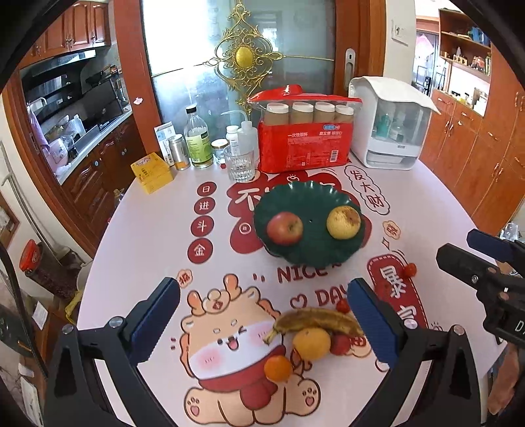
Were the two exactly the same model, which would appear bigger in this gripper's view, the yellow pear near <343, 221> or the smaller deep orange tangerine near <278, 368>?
The smaller deep orange tangerine.
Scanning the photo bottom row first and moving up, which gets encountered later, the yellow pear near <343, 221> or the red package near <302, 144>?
The red package.
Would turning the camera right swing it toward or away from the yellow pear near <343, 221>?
Toward.
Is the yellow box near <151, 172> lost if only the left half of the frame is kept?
No.
